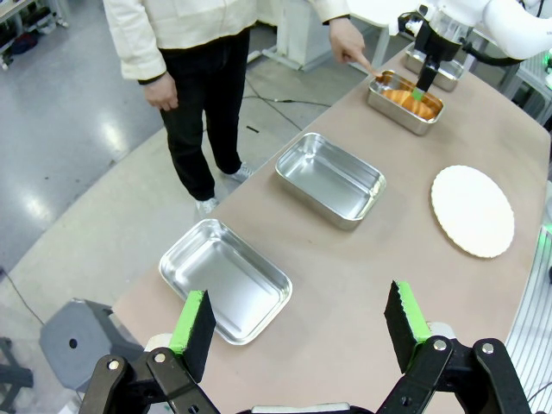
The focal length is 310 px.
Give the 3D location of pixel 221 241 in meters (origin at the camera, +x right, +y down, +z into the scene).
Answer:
(-0.091, 0.049, 0.514)

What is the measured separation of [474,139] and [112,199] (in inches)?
67.88

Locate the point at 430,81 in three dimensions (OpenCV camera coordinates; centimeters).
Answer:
(31.8, -26.7, 55.1)

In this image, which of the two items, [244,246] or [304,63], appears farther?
[304,63]

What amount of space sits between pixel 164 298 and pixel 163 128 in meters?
1.650

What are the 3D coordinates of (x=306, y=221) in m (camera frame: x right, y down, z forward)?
(0.055, 0.017, 0.556)

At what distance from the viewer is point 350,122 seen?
2.252 feet

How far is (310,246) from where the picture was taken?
0.533 meters

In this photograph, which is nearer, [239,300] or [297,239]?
[239,300]

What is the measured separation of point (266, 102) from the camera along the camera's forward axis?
199.5cm

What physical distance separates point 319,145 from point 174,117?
2.039 feet

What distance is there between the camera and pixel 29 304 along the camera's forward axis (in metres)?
1.282

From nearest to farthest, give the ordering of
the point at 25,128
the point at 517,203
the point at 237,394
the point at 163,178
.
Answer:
the point at 237,394 < the point at 517,203 < the point at 163,178 < the point at 25,128

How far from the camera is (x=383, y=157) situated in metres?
0.641

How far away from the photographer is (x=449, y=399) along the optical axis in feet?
1.311

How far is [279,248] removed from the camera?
528 mm

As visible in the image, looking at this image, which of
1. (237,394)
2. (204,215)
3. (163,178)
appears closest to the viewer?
(237,394)

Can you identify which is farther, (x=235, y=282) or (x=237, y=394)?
(x=235, y=282)

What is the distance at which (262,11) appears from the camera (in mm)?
2319

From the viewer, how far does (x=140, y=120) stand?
1.911m

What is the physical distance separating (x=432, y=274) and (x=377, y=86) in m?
0.491

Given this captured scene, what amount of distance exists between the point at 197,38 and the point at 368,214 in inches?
24.39

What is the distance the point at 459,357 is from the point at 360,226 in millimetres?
480
